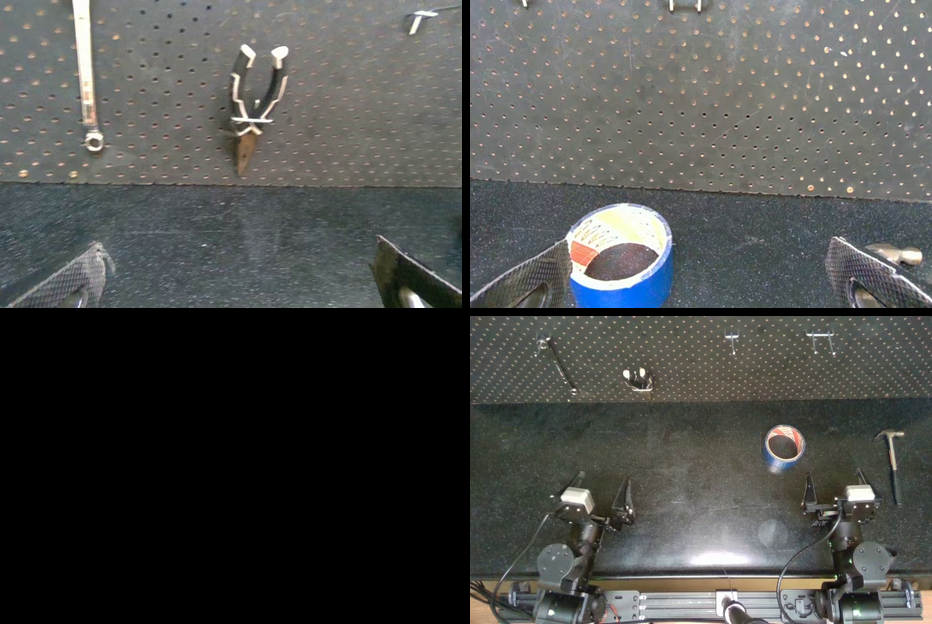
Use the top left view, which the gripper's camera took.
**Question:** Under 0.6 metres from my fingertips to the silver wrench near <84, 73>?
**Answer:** Yep

